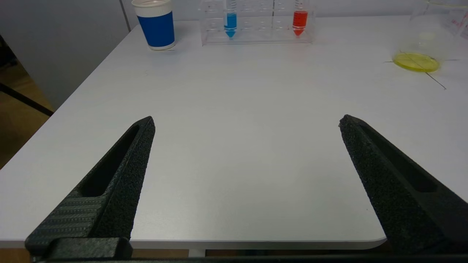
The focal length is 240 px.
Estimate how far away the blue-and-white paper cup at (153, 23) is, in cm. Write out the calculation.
Real span ~ 6.4 cm
Opposite edges: (141, 25), (173, 22)
Span in pixels = sqrt((173 - 141)**2 + (25 - 22)**2) = 32 px
Depth = focal length * real span / span in pixels = 240 * 6.4 / 32 = 48.0 cm
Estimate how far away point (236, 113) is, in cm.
33.4
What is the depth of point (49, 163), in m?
0.281
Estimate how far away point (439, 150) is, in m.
0.271
